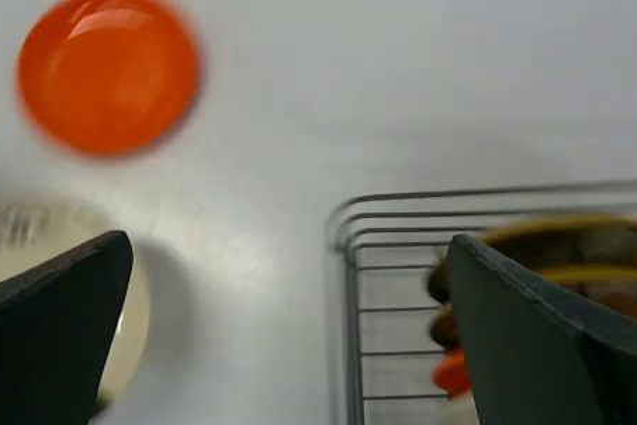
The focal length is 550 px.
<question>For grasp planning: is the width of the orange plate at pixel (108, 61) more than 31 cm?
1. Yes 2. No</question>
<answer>2.</answer>
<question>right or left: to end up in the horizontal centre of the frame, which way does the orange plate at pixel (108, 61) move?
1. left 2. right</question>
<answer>2.</answer>
